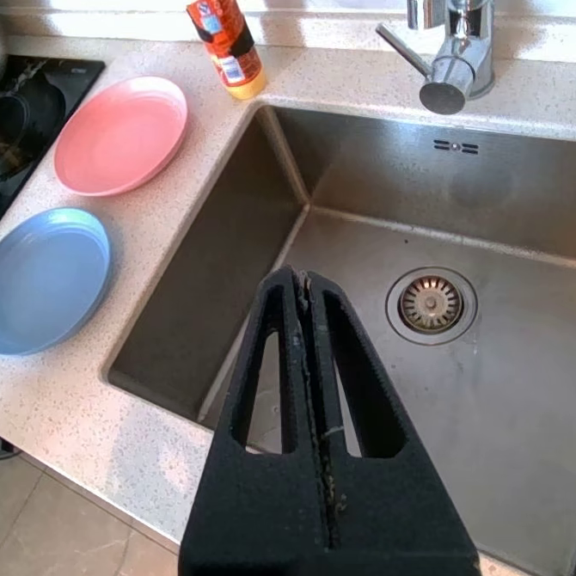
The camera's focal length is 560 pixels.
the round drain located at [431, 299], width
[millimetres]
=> 110
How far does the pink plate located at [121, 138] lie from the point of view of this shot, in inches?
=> 29.7
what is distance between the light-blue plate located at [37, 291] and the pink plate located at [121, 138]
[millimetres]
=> 239
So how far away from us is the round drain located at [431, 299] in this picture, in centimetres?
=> 71.7
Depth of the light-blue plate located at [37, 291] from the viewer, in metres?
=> 0.676
